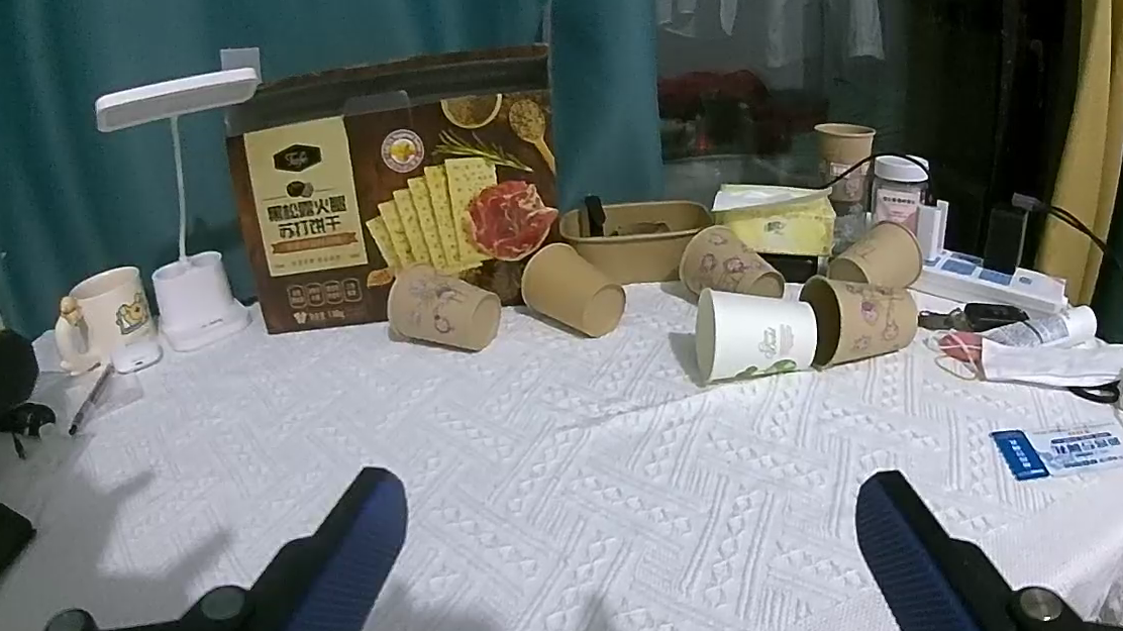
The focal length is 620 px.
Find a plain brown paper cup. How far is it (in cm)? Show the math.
Pixel: (565, 288)
Endpoints: (527, 266), (622, 313)
Apparent size = √((622 − 527)² + (313 − 266)²) = 106 px
Real size ≈ 10.0 cm
Distance = focal length × real size ÷ apparent size = 620 × 10.0 ÷ 106 = 58.5 cm
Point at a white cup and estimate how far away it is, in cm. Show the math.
Pixel: (744, 333)
Endpoints: (756, 296), (756, 375)
Apparent size = 375 − 296 = 79 px
Real size ≈ 6.0 cm
Distance = focal length × real size ÷ apparent size = 620 × 6.0 ÷ 79 = 47.1 cm
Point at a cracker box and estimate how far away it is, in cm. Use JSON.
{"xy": [363, 174], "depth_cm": 55.0}
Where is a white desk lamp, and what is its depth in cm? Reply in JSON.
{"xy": [200, 311], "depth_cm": 58.5}
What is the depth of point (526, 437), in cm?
43.3
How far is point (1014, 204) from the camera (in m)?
0.549
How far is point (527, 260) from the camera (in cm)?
62.1
